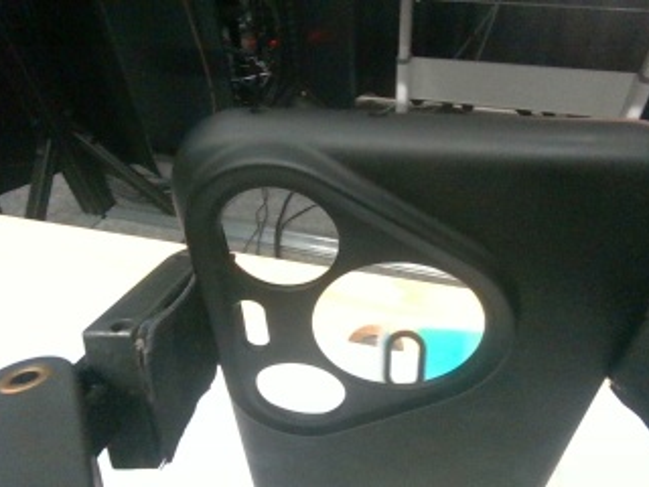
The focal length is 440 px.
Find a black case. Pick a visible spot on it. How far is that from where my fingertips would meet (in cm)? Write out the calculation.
Where the fingertips would meet: at (395, 268), depth ≈ 11.2 cm
Black case: at (544, 207), depth ≈ 6.2 cm
Ahead = object depth − fingertip depth = 6.2 − 11.2 = -5.0 cm
Right of the fingertips ≈ 1.7 cm
Down from the fingertips ≈ -1.1 cm
Total distance = √(ahead² + right² + down²) = √((-5.0)² + 1.7² + (-1.1)²) = 5.4 cm
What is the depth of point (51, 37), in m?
1.21
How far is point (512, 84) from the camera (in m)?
1.47
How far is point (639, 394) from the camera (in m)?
0.08
